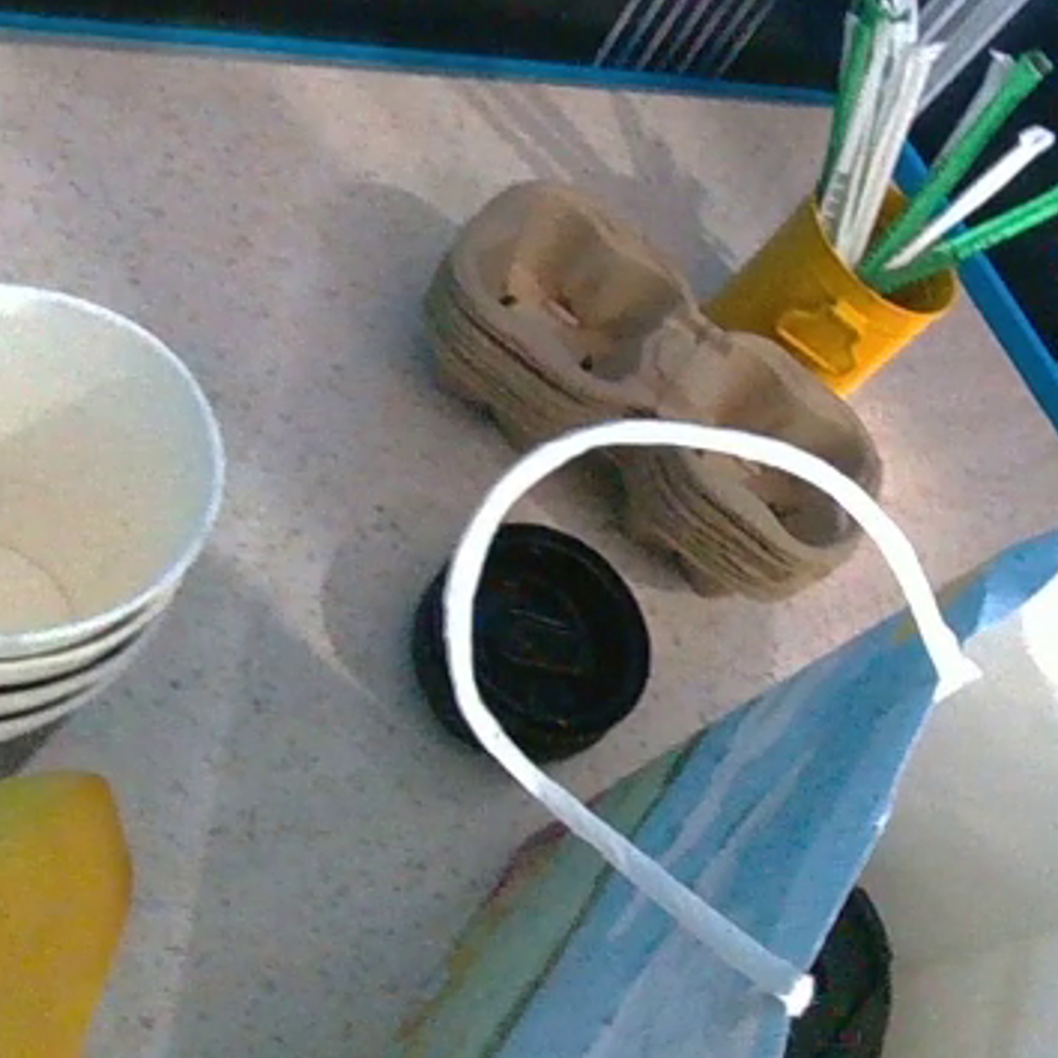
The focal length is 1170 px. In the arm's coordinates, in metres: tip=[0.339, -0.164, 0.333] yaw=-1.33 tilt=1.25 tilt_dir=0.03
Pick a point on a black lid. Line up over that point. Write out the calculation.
Black lid: pixel (557, 620)
Spot straight below the gripper: below the image
Gap right in the image ≈ 0.123 m
Gap up in the image ≈ 0.211 m
Image right, in the arm's axes = (cos(yaw), sin(yaw)) = (cos(-1.33), sin(-1.33)) = (0.238, -0.971)
Image up, in the arm's axes = (-sin(yaw), cos(yaw)) = (0.971, 0.238)
Move = gap right · image right + gap up · image up = 0.123 · (0.238, -0.971) + 0.211 · (0.971, 0.238) = (0.234, -0.069) m
New position = tip + move = (0.339, -0.164) + (0.234, -0.069) = (0.573, -0.233) m
Length of the move = √(0.234² + (-0.069)²) = 0.244 m
Lined up already (within 0.02 m)? 0.244 ≥ 0.02, so no
